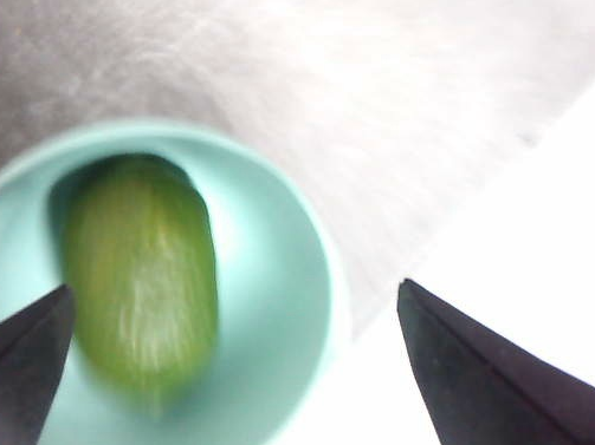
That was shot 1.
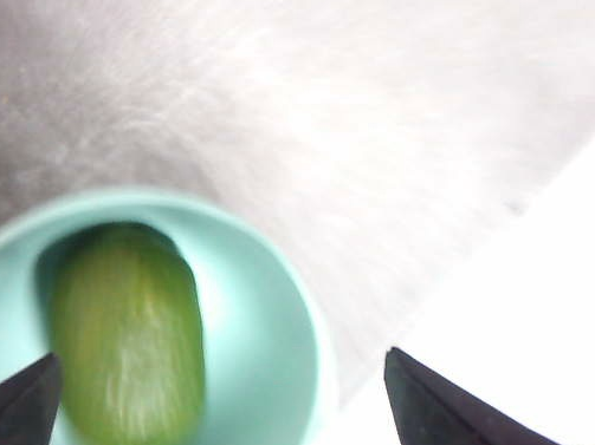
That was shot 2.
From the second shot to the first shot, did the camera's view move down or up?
down
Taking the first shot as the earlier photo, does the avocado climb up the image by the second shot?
no
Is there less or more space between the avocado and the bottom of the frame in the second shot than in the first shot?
less
